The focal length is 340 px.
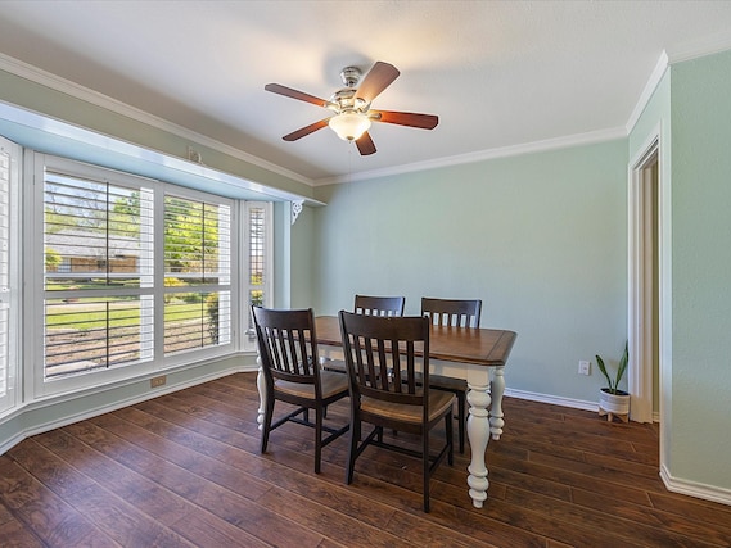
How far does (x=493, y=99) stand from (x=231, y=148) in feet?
7.51

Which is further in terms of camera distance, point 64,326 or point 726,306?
point 64,326

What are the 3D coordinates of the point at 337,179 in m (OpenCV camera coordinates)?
(-0.37, -1.19, 4.19)

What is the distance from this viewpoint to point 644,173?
2712 mm

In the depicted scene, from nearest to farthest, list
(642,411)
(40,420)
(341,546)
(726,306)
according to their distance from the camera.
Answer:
1. (341,546)
2. (726,306)
3. (40,420)
4. (642,411)

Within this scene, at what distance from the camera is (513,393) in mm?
3282

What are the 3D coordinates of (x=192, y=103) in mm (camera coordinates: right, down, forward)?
(-1220, -1196, 2298)

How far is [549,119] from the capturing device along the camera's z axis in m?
2.70

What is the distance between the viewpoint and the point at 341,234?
421 cm

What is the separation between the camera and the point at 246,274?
394 centimetres

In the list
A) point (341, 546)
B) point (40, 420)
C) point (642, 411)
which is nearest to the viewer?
point (341, 546)

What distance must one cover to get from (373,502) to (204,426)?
4.81 ft

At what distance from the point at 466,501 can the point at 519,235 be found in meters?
2.34

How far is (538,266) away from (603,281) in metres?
0.49

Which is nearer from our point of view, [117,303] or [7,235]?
[7,235]

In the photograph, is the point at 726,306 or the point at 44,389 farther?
the point at 44,389

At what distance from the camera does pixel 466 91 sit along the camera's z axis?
2.25 m

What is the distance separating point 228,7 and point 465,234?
2.70 meters

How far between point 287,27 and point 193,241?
8.05 ft

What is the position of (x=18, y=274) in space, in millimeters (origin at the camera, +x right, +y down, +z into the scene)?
(-2419, 0, 2219)

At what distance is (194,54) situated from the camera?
1.78m

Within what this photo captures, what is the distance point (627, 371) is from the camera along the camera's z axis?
2832 millimetres

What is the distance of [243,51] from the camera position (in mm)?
1776
